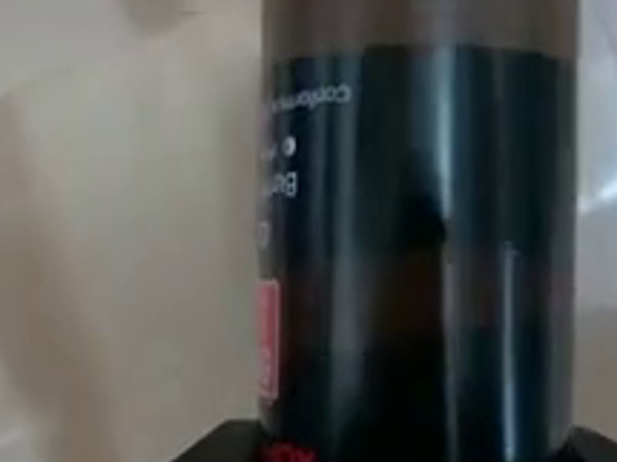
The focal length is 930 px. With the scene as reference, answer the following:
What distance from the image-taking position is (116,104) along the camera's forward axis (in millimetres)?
131

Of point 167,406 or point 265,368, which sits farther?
point 167,406

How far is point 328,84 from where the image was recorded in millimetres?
93

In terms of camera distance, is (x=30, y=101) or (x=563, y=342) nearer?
(x=563, y=342)

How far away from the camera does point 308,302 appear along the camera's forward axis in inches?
3.66

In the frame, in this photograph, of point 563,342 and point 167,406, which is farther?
point 167,406

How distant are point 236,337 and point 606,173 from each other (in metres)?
0.06

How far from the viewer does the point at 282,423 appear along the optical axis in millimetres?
94

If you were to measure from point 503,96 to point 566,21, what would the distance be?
1.3 cm

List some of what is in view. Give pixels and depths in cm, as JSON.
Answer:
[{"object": "brown paint bottle", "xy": [411, 299], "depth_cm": 8.9}]

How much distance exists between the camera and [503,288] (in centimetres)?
9.0

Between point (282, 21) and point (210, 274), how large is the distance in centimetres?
4.3

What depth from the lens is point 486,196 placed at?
9.0 cm

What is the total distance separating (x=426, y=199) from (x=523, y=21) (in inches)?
0.80

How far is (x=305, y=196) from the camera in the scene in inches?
3.71

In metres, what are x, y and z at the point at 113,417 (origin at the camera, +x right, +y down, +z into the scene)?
(-0.028, 0.027, 0.131)

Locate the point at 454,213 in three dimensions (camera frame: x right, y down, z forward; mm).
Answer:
(14, -2, 89)

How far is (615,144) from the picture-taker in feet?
0.41
